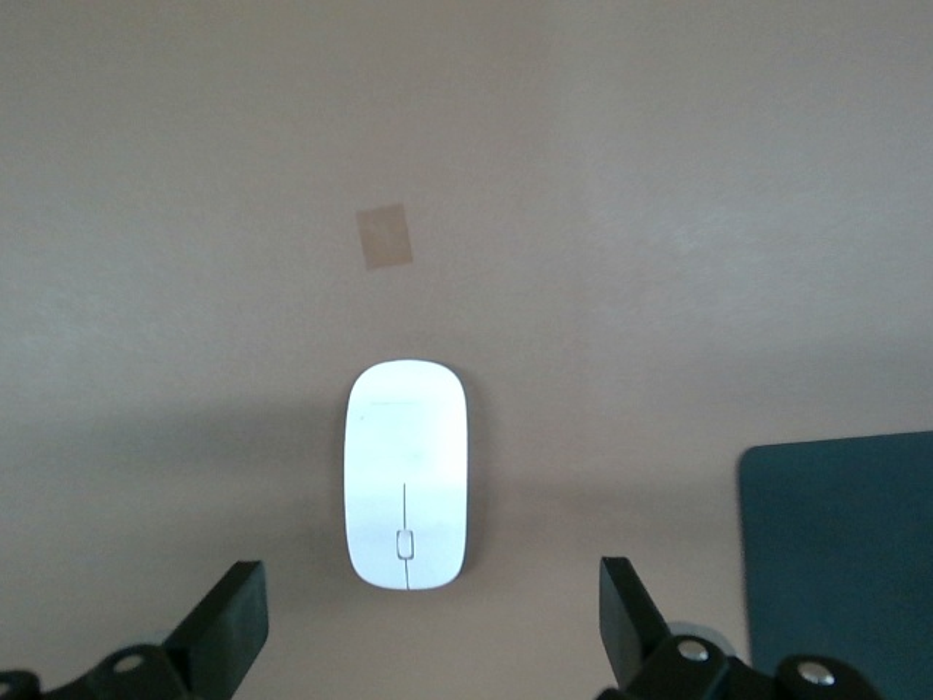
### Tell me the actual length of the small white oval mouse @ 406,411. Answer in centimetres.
It's about 11.1 cm long.

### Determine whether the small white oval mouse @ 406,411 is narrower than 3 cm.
no

